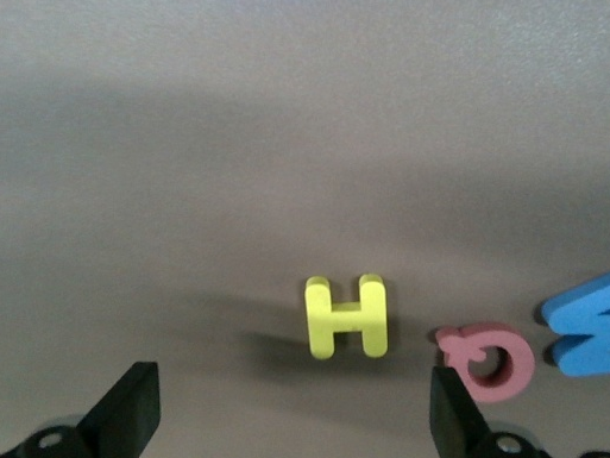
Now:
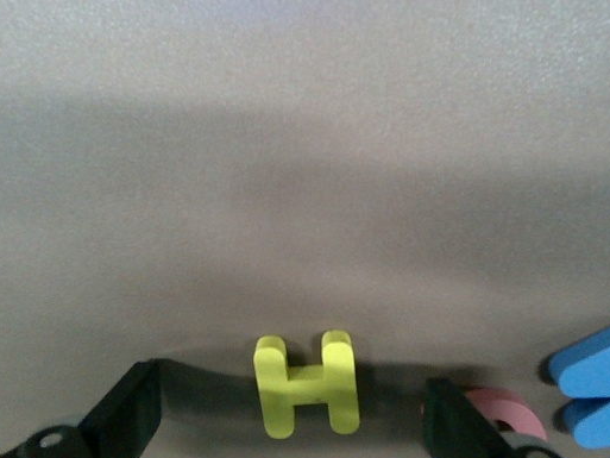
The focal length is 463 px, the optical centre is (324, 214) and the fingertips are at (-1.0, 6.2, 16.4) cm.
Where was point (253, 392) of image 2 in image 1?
[301, 321]
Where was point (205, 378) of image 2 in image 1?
[262, 308]
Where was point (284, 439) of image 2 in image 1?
[326, 359]
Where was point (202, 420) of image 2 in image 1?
[256, 343]
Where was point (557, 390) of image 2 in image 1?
[547, 329]
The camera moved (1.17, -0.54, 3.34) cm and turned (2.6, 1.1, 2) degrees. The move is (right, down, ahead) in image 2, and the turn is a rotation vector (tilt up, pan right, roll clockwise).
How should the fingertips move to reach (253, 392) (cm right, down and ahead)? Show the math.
Same point in image 1: (301, 321)
Lens distortion: small
Without the rotation = (301, 321) rotated by (-2.6, -1.1, -2) degrees = (296, 344)
Parallax in y = 344 - 392 = -48 px
Pixels from centre = 344 - 214 = 130 px
Depth = (focal length * move down - pixels from centre * move ahead) / parallax = (463 * (-0.54) - 130 * 3.34) / (-48) = (-250.02 - 434.2) / (-48) = -684.22 / (-48) = 14.3 cm
Right of the camera = (x - centre x) * depth / focal length = (253 - 324) * 14.3 / 463 = -2.2 cm
Down from the camera = (y - centre y) * depth / focal length = (392 - 214) * 14.3 / 463 = 5.5 cm
From the fingertips = (right, down, depth) - fingertips = (-2.2, 5.5, 14.3) - (-1.0, 6.2, 16.4) = (-1.2, -0.7, -2.1) cm
Would the fingertips close on that exact spot? yes
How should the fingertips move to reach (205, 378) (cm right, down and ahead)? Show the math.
Same point in image 1: (262, 308)
Lens distortion: small
Without the rotation = (262, 308) rotated by (-2.6, -1.1, -2) degrees = (256, 333)
Parallax in x = 256 - 205 = 51 px
Pixels from centre = 256 - 324 = -68 px
Depth = (focal length * move right - pixels from centre * move ahead) / parallax = (463 * 1.17 - (-68) * 3.34) / 51 = (541.71 - (-227.12)) / 51 = 768.83 / 51 = 15.1 cm
Right of the camera = (x - centre x) * depth / focal length = (205 - 324) * 15.1 / 463 = -3.9 cm
Down from the camera = (y - centre y) * depth / focal length = (378 - 214) * 15.1 / 463 = 5.3 cm
From the fingertips = (right, down, depth) - fingertips = (-3.9, 5.3, 15.1) - (-1.0, 6.2, 16.4) = (-2.9, -0.9, -1.3) cm
Would the fingertips close on that exact spot? maybe
